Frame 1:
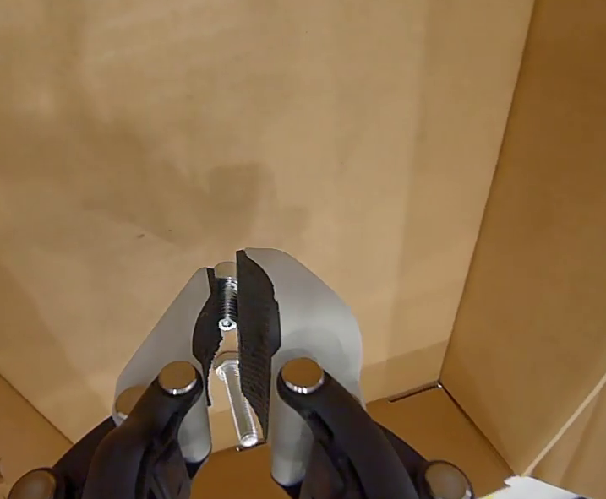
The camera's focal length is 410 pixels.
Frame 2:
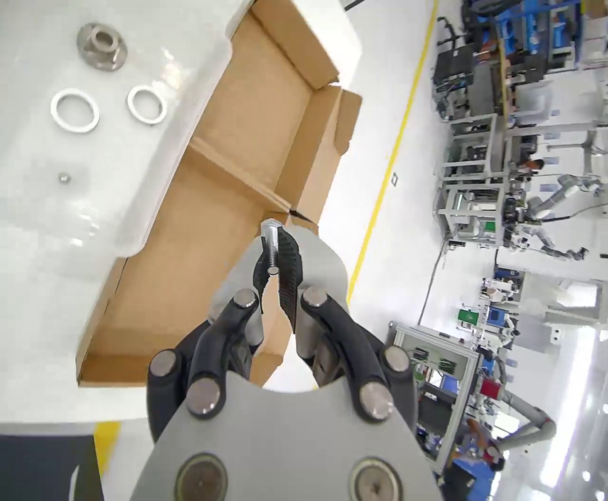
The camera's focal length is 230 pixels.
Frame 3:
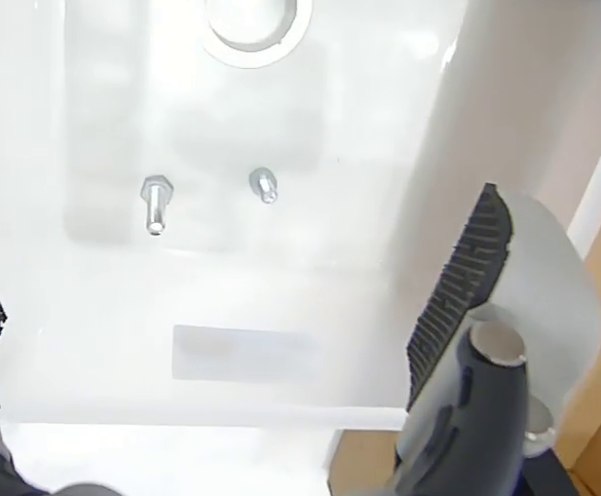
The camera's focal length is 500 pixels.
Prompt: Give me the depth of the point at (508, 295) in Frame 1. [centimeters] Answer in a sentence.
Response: From the lens, the point at (508, 295) in Frame 1 is about 17.7 cm away.

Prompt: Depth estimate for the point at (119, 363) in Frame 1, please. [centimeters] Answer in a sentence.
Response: The point at (119, 363) in Frame 1 lies at roughly 15.6 cm from the camera.

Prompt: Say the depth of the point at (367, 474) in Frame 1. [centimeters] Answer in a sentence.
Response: The distance between the camera and the point at (367, 474) in Frame 1 comes out to 6.8 cm.

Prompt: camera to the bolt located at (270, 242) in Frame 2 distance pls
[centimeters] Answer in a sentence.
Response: The range from the camera to the bolt located at (270, 242) in Frame 2 is 12.5 cm.

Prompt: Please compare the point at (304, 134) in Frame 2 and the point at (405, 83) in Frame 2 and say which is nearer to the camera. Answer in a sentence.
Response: Of the two, the point at (304, 134) in Frame 2 and the point at (405, 83) in Frame 2, the one nearest the camera is the point at (304, 134) in Frame 2.

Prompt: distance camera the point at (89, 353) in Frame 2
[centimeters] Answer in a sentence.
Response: In camera coordinates, the point at (89, 353) in Frame 2 has a depth of 29.9 cm.

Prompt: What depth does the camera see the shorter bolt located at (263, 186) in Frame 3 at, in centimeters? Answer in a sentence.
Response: The shorter bolt located at (263, 186) in Frame 3 lies at roughly 22.3 cm from the camera.

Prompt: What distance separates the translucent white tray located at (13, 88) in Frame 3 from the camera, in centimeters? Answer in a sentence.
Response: The distance between the lens and the translucent white tray located at (13, 88) in Frame 3 is 18.9 cm.

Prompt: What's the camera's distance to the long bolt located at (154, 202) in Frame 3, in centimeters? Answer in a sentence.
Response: From where the picture was taken, the long bolt located at (154, 202) in Frame 3 is about 21.7 cm away.

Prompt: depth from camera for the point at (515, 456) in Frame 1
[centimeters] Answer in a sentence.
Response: The estimated depth of the point at (515, 456) in Frame 1 from the camera is 20.6 cm.

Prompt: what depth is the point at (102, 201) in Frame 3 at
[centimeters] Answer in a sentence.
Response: Seen from the camera, the point at (102, 201) in Frame 3 lies at a depth of 22.4 cm.

